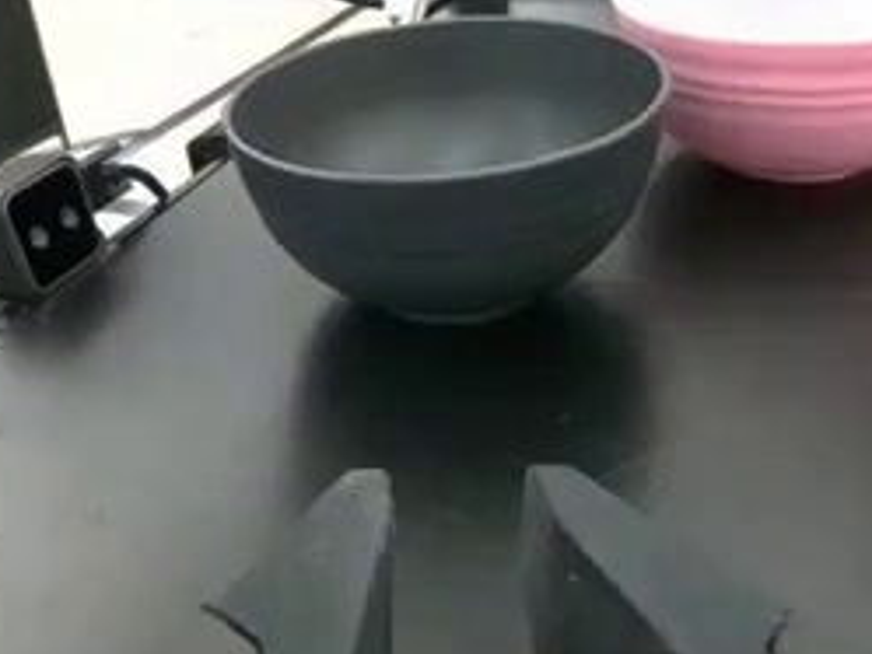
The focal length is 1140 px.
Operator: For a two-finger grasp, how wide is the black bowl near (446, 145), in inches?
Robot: Roughly 5 inches.
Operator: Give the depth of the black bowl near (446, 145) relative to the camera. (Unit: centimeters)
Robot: Approximately 45 centimeters.
